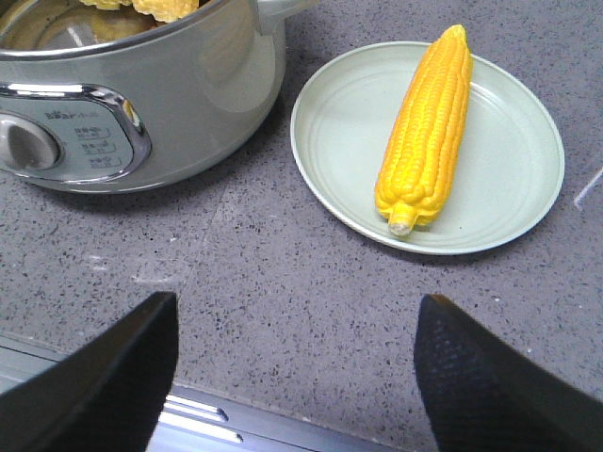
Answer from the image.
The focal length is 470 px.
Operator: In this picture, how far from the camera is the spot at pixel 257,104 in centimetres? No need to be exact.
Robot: 33
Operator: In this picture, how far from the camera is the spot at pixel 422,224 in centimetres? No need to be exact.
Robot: 32
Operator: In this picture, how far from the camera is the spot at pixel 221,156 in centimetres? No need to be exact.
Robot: 33
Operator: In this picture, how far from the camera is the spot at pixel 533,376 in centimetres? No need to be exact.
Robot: 8
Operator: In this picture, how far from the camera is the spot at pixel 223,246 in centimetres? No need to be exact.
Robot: 32
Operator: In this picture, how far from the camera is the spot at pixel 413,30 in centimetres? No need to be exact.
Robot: 45
